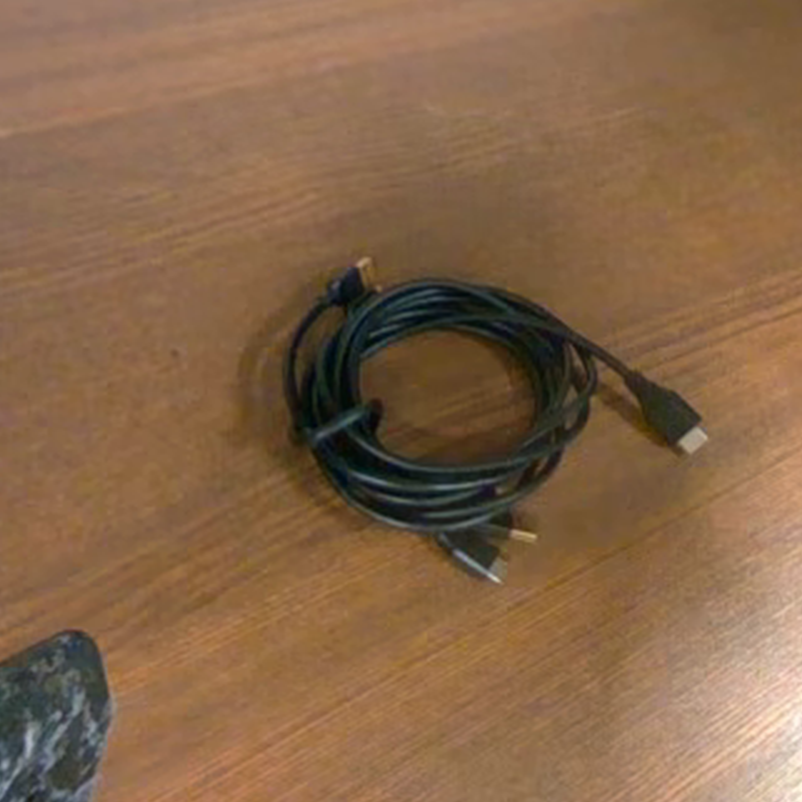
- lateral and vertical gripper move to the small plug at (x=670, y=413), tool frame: Right 0.083 m / down 0.119 m.
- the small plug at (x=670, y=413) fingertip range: 0.336 m.
